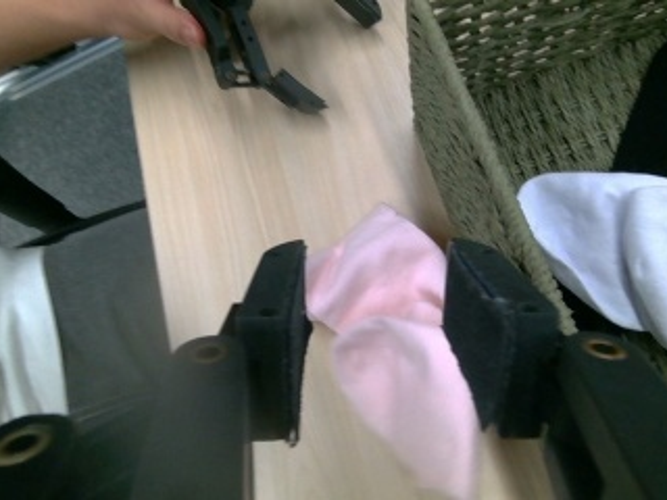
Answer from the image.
closer to camera: the spot at [111, 42] or the spot at [86, 271]? the spot at [86, 271]
I want to know how far the spot at [276, 398] is from the camera. roughly 77 millimeters
Give me the range from the camera to the spot at [113, 232]. roughly 420 millimeters
What distance separates the spot at [276, 398] from the spot at [251, 128]? roughly 290 millimeters
What's the distance to the spot at [251, 128] from the camera position? roughly 337 millimeters
From the camera, how far is the spot at [307, 234]? roughly 306 millimeters
depth of the spot at [632, 94] roughly 275 millimeters
